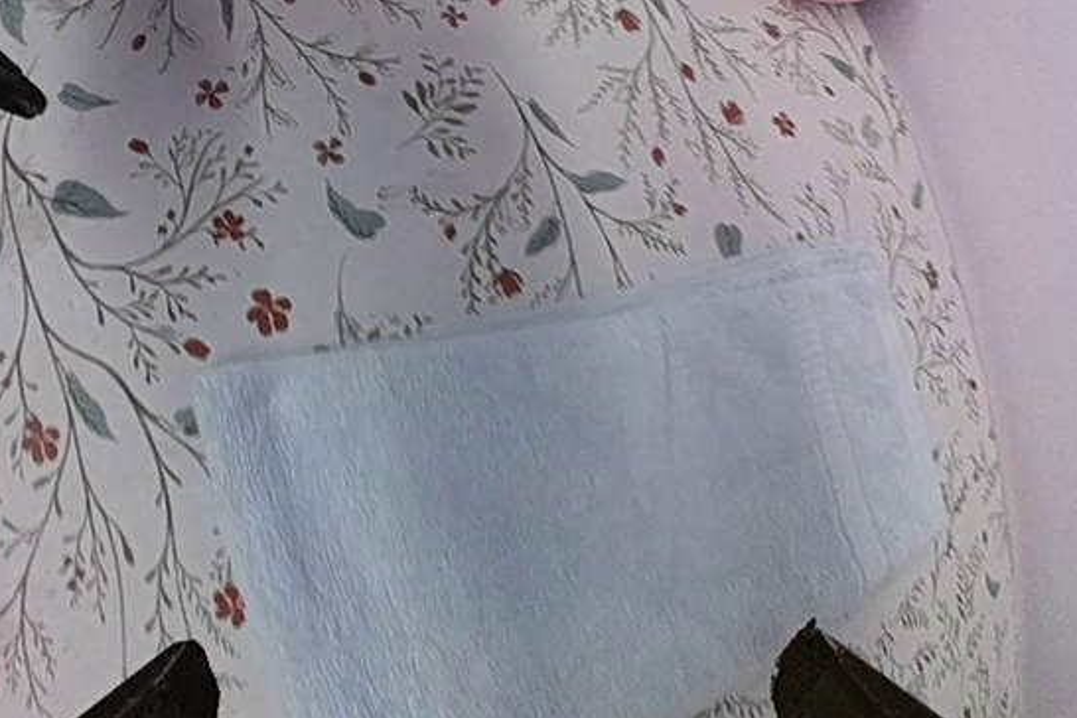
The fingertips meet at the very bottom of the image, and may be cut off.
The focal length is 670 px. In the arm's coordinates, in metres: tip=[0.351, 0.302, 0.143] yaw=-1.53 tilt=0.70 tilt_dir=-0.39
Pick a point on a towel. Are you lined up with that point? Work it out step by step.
Towel: at (521, 539)
Where the gripper would land if it went straight down: (365, 561)
Offset right in the picture ≈ 0.059 m
Offset up in the picture ≈ 0.005 m
Picture right, in the arm's axes = (cos(yaw), sin(yaw)) = (cos(-1.53), sin(-1.53)) = (0.041, -0.999)
Picture up, in the arm's axes = (-sin(yaw), cos(yaw)) = (0.999, 0.041)
Move = offset right · picture right + offset up · picture up = 0.059 · (0.041, -0.999) + 0.005 · (0.999, 0.041) = (0.007, -0.059) m
New position = tip + move = (0.351, 0.302) + (0.007, -0.059) = (0.358, 0.243) m
Length of the move = √(0.007² + (-0.059)²) = 0.059 m
Lined up (within 0.02 m)? 0.059 ≥ 0.02, so no
